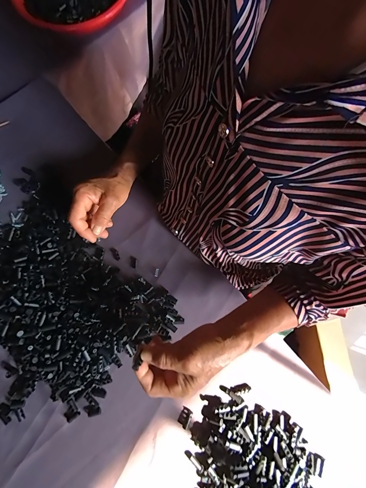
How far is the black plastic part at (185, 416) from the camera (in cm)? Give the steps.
Opposite edges: (190, 410), (182, 428)
Actual size ≈ 2.9 cm
Size in the image = √((190 − 182)² + (428 − 410)²) = 20 px
Focal length ≈ 240 px
Depth = focal length × actual size ÷ size in the image = 240 × 2.9 ÷ 20 = 34.8 cm
